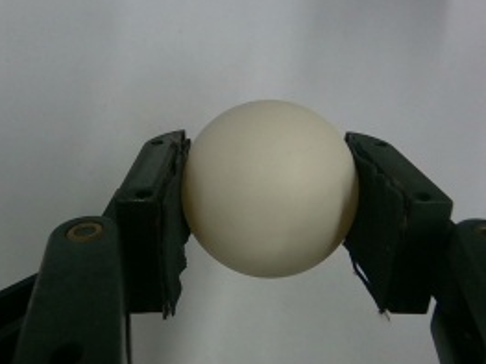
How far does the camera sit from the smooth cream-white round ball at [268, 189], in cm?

7.0 cm

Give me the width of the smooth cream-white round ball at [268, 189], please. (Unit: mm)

33 mm

